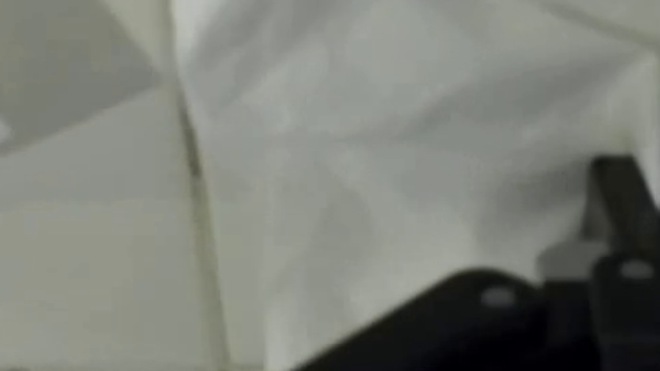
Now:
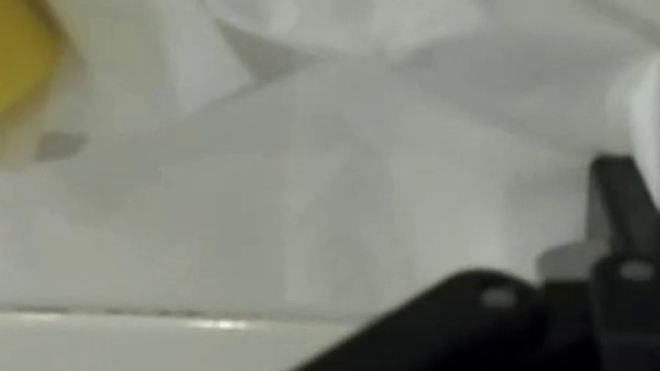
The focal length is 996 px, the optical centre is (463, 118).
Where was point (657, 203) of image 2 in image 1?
on the gripper
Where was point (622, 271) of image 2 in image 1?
on the gripper
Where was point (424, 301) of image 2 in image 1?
on the gripper
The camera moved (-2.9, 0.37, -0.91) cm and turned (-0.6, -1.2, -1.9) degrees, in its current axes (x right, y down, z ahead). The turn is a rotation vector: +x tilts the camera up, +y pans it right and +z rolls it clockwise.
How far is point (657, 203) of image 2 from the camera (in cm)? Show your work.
Same point in image 1: it moves with the camera, so can't triangulate
Depth by eye ≈ 15.0 cm
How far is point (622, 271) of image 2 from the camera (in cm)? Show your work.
Same point in image 1: it moves with the camera, so can't triangulate
Depth by eye ≈ 12.6 cm
